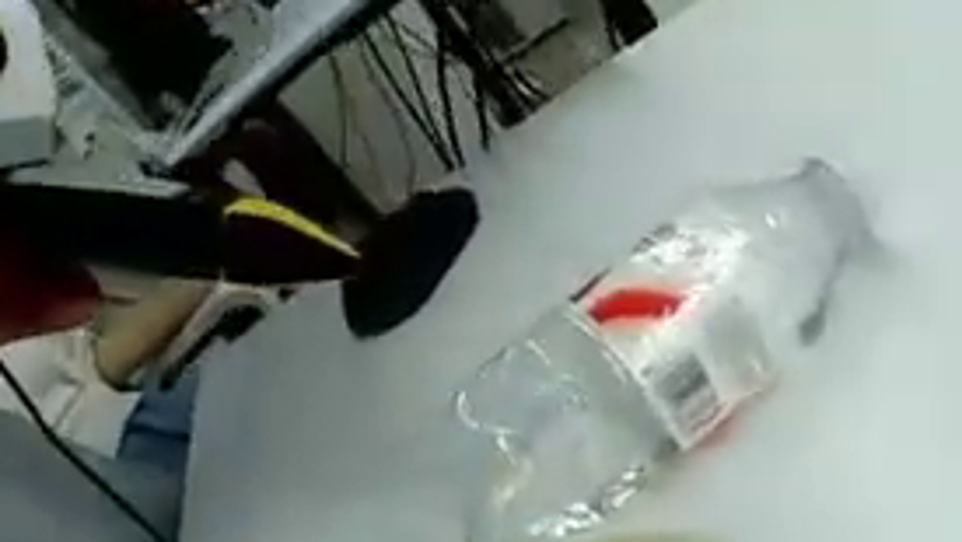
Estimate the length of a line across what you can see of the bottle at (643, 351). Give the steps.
Actual span ≈ 5.8 cm
Endpoints: (591, 284), (709, 436)
Span in pixels = √((709 − 591)² + (436 − 284)²) = 192 px
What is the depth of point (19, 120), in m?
0.217
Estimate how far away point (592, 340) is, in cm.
20.9
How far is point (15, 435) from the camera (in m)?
0.399
